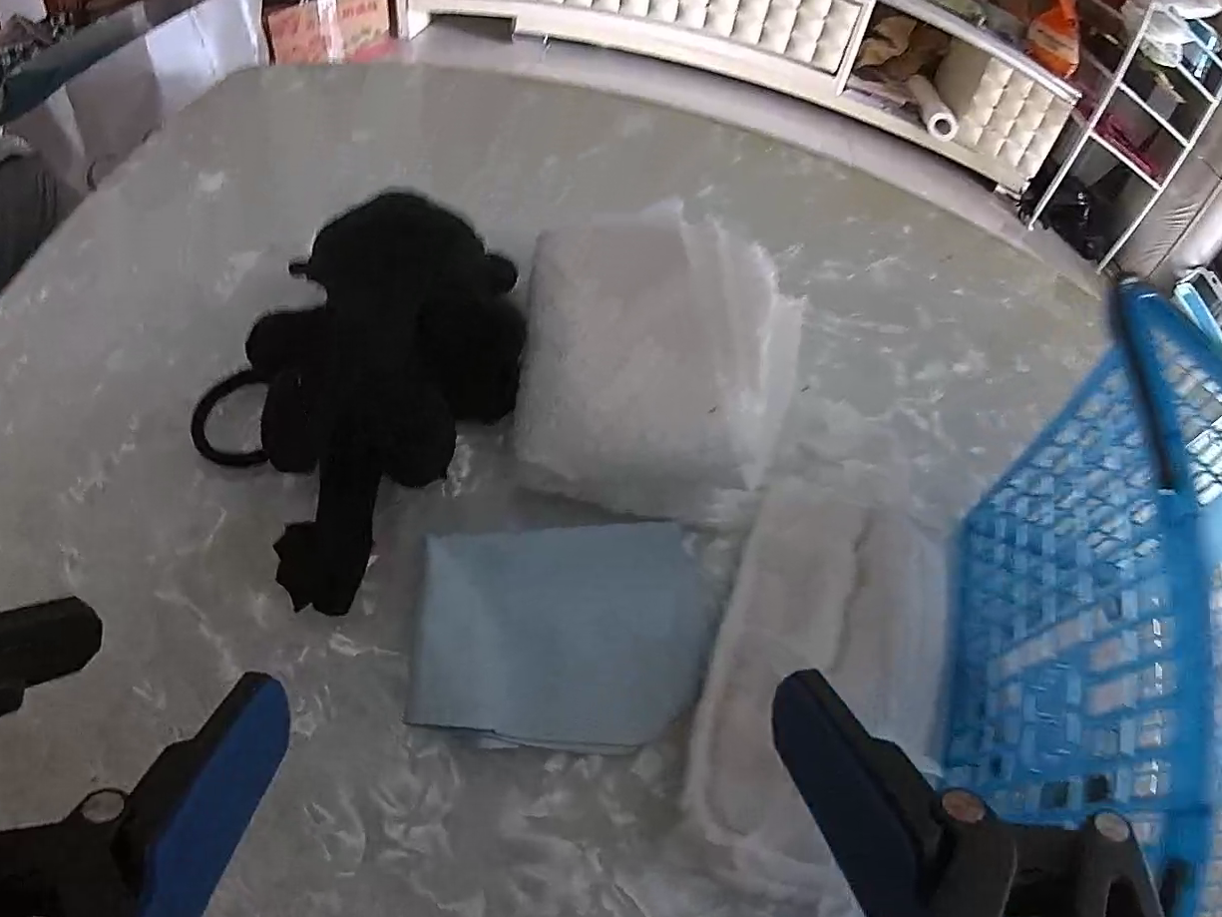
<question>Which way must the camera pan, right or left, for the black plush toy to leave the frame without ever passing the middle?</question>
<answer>right</answer>
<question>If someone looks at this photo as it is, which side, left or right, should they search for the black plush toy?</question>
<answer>left</answer>
